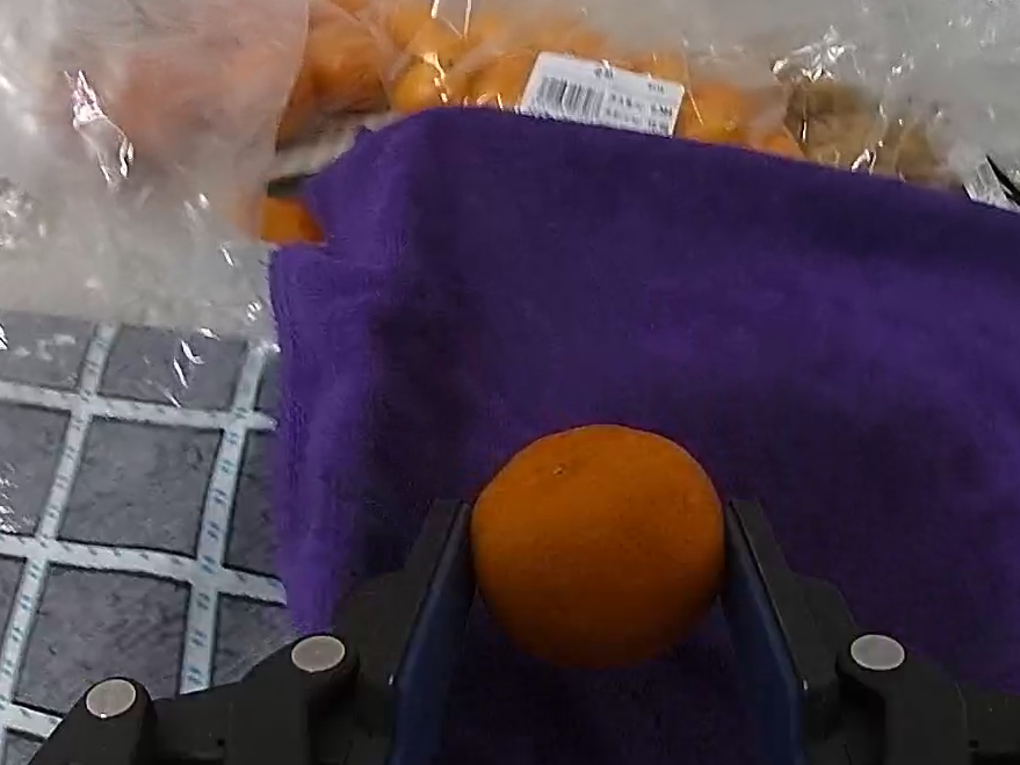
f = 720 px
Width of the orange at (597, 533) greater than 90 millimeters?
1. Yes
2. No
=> 2
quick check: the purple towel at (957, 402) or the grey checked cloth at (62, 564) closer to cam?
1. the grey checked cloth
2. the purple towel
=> 1
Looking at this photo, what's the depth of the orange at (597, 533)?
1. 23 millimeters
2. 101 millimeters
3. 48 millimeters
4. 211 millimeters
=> 2
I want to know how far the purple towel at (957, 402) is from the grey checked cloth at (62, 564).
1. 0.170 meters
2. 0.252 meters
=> 2
